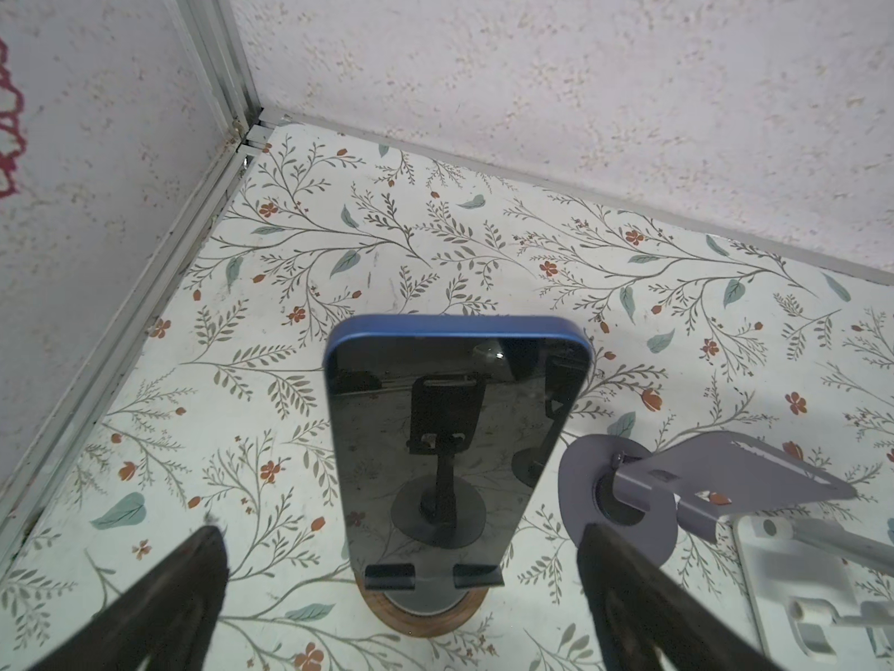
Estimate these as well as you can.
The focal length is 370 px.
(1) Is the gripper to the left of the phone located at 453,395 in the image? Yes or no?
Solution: Yes
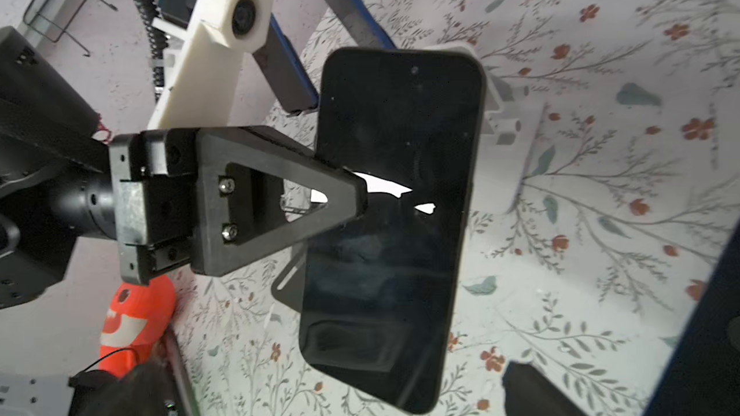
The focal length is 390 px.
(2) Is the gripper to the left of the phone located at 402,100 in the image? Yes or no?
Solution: Yes
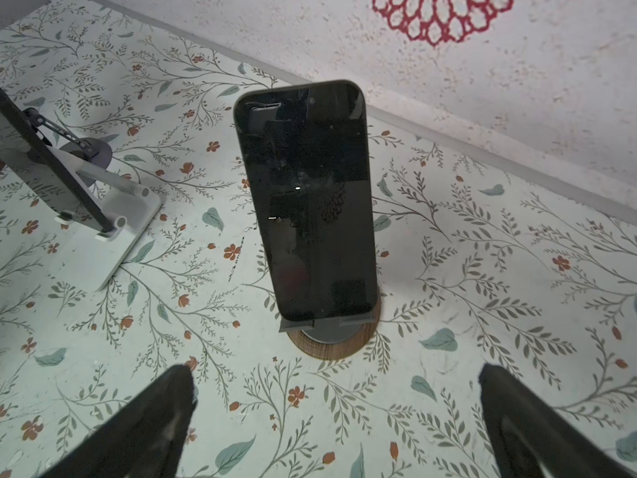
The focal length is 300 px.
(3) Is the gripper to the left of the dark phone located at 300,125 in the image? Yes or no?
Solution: No
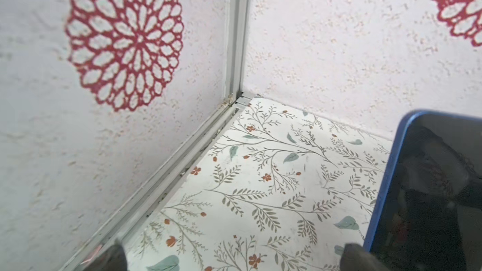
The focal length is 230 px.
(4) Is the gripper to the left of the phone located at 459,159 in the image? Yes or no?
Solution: Yes
